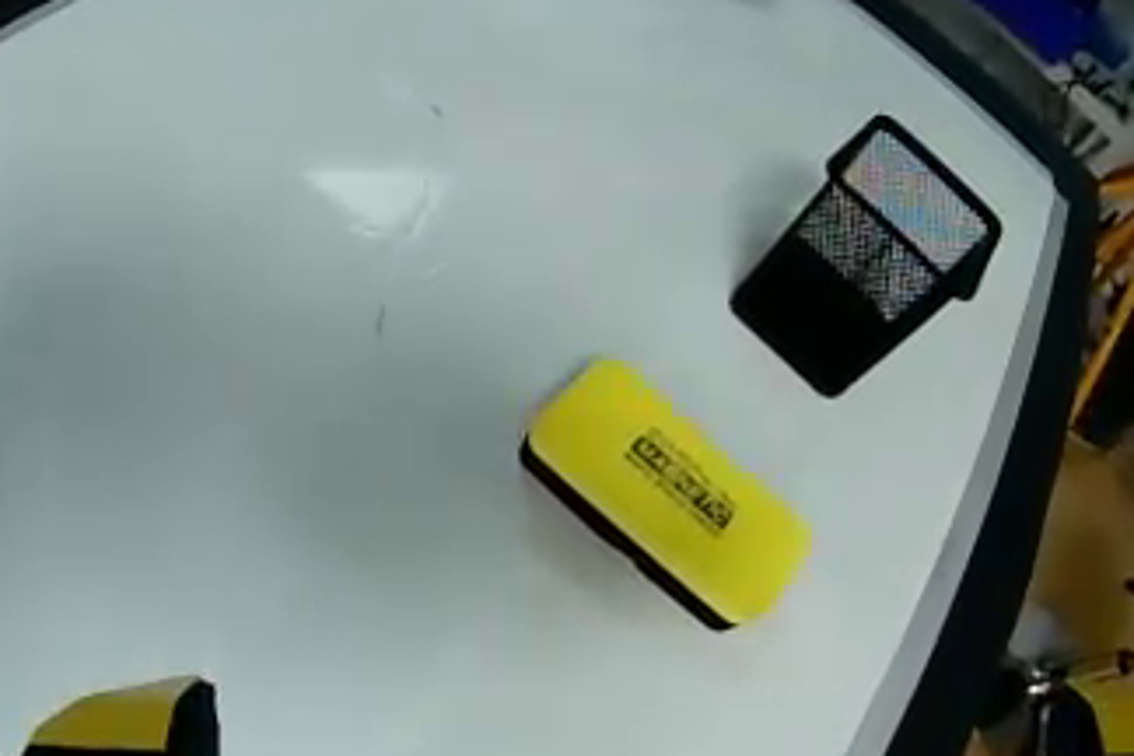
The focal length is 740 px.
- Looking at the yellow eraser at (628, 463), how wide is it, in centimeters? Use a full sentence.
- Edge to edge, the yellow eraser at (628, 463) spans 5.2 cm.
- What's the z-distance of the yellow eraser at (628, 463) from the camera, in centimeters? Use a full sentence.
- In this image, the depth of the yellow eraser at (628, 463) is roughly 26.5 cm.
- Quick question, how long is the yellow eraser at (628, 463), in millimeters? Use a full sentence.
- The true length of the yellow eraser at (628, 463), not its pixel size, is 110 mm.
